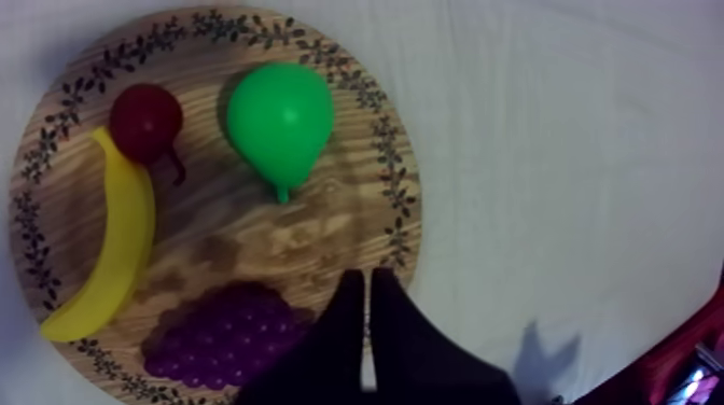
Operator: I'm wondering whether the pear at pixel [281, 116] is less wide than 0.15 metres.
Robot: yes
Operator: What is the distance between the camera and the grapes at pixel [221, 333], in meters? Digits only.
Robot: 0.266
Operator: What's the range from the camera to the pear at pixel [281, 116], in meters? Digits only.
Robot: 0.240
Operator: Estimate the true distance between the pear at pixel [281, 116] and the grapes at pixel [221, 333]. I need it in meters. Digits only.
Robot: 0.151
